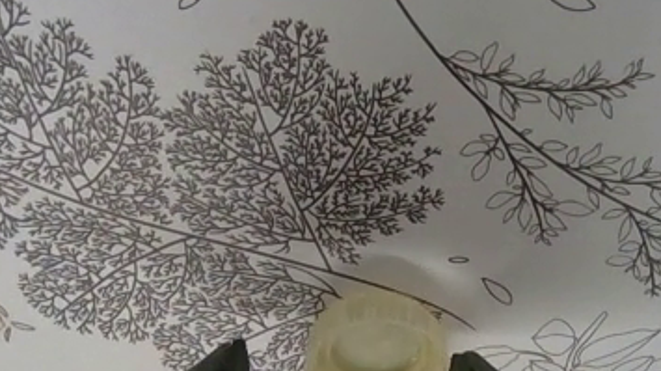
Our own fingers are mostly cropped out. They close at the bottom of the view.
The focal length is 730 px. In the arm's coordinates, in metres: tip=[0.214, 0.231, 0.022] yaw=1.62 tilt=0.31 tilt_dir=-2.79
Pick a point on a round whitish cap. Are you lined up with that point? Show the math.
Round whitish cap: at (378, 345)
Going straight down, the gripper lands at: (350, 338)
Offset right in the image ≈ 0.007 m
Offset up in the image ≈ -0.001 m
Image right, in the arm's axes = (cos(yaw), sin(yaw)) = (cos(1.62), sin(1.62)) = (-0.049, 0.999)
Image up, in the arm's axes = (-sin(yaw), cos(yaw)) = (-0.999, -0.049)
Move = offset right × image right + offset up × image up = 0.007 × (-0.049, 0.999) + (-0.001) × (-0.999, -0.049) = (0.001, 0.007) m
Target = tip + move = (0.214, 0.231) + (0.001, 0.007) = (0.215, 0.238) m
Length of the move = √(0.001² + 0.007²) = 0.007 m
Lined up (within 0.02 m)? 0.007 < 0.02, so yes
